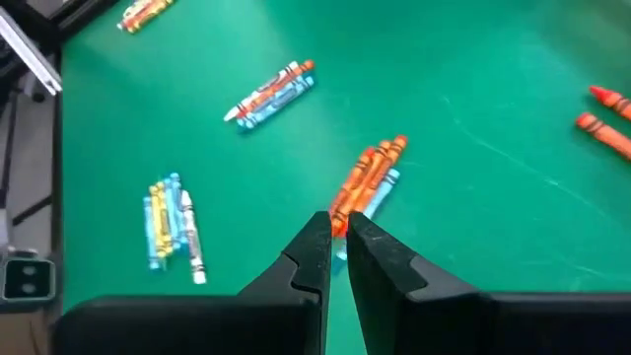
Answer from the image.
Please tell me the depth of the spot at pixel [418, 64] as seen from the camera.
Approximately 27.4 cm.
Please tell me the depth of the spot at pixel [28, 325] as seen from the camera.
Approximately 31.5 cm.
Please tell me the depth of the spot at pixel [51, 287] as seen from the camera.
Approximately 32.8 cm.
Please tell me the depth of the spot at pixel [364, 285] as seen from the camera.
Approximately 8.3 cm.
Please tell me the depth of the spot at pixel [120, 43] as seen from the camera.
Approximately 47.3 cm.
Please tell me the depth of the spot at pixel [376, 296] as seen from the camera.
Approximately 7.4 cm.
